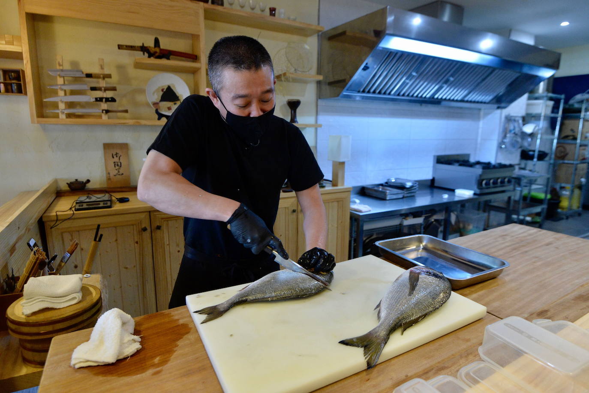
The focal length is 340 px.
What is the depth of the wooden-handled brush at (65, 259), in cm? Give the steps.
Edges: (77, 241), (54, 274)
Physical span across the line of sight ≈ 17.8 cm
Apparent span = √((77 − 54)² + (274 − 241)²) = 40 px
Distance from the camera = focal length × physical span / apparent span = 340 × 17.8 / 40 = 151.3 cm
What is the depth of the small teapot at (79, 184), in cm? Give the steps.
Edges: (66, 183), (90, 181)
Physical span across the line of sight ≈ 19.3 cm
Apparent span = √((90 − 66)² + (183 − 181)²) = 24 px
Distance from the camera = focal length × physical span / apparent span = 340 × 19.3 / 24 = 273.4 cm
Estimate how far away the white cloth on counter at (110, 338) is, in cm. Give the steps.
Edges: (70, 364), (139, 336)
Physical span across the line of sight ≈ 19.4 cm
Apparent span = √((139 − 70)² + (364 − 336)²) = 74 px
Distance from the camera = focal length × physical span / apparent span = 340 × 19.4 / 74 = 89.1 cm
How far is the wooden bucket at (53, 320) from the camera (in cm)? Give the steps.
Edges: (7, 328), (102, 306)
Physical span across the line of sight ≈ 29.9 cm
Apparent span = √((102 − 7)² + (328 − 306)²) = 98 px
Distance from the camera = focal length × physical span / apparent span = 340 × 29.9 / 98 = 103.7 cm
